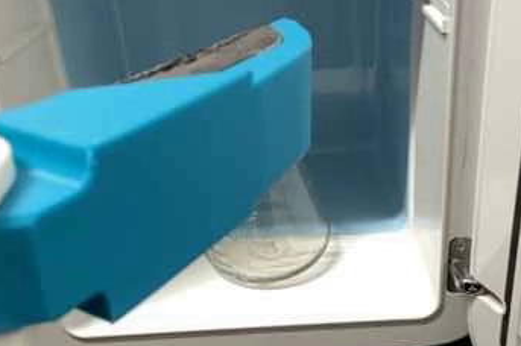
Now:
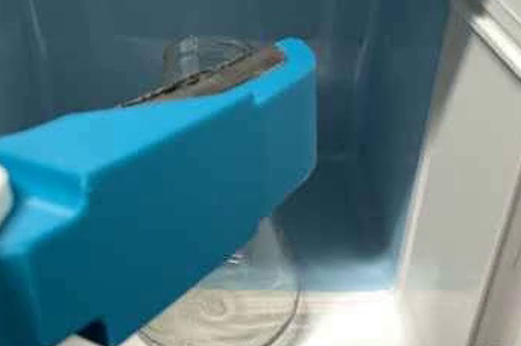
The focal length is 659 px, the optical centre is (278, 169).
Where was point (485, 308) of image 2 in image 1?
[452, 207]
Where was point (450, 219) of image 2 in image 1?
[426, 151]
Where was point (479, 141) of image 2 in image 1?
[433, 87]
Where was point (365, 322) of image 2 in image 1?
[384, 252]
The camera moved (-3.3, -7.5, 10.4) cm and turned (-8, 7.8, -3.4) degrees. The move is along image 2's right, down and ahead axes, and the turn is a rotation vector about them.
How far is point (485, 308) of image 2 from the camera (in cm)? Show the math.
Same point in image 1: (452, 207)
Lens distortion: small
With the camera's turn undone = (452, 207) rotated by (8, -7.8, 3.4) degrees = (359, 122)
Parallax in y = 122 − 308 = -186 px
Pixels from centre = 122 − 169 = -47 px
Depth = (focal length × move down − pixels from centre × move ahead) ÷ parallax = (659 × (-7.5) − (-47) × 10.4) ÷ (-186) = (-4942.5 − (-488.8)) ÷ (-186) = -4453.7 ÷ (-186) = 23.9 cm
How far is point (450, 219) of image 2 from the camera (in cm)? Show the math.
Same point in image 1: (426, 151)
Lens distortion: small
With the camera's turn undone = (426, 151) rotated by (8, -7.8, 3.4) degrees = (339, 65)
Parallax in y = 65 − 219 = -154 px
Pixels from centre = 65 − 169 = -104 px
Depth = (focal length × move down − pixels from centre × move ahead) ÷ parallax = (659 × (-7.5) − (-104) × 10.4) ÷ (-154) = (-4942.5 − (-1081.6)) ÷ (-154) = -3860.9 ÷ (-154) = 25.1 cm
